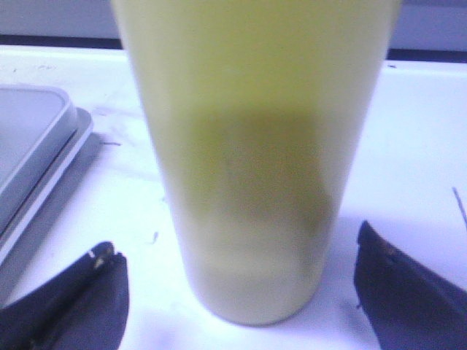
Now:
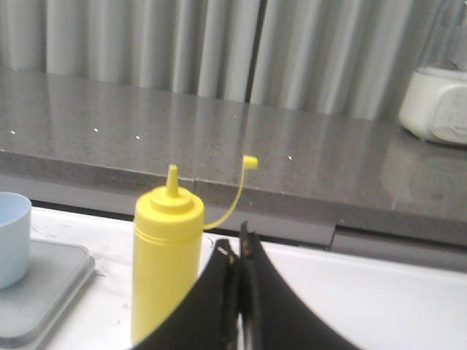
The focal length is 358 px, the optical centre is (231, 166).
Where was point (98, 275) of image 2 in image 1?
[106, 143]
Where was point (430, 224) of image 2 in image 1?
out of view
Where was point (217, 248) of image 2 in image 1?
on the gripper
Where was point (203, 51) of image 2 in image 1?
out of view
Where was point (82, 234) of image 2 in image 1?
[74, 77]
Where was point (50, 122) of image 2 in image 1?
out of view
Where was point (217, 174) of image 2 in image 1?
out of view
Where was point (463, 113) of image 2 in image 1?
out of view
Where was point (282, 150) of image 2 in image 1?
out of view
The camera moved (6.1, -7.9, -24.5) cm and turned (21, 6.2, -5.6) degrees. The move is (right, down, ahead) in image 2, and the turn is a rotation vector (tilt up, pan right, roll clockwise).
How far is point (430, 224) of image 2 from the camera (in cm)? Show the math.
In image 1: out of view, so can't triangulate
Depth ≈ 51.9 cm
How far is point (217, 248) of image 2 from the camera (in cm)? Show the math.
In image 1: it moves with the camera, so can't triangulate
Depth ≈ 10.6 cm
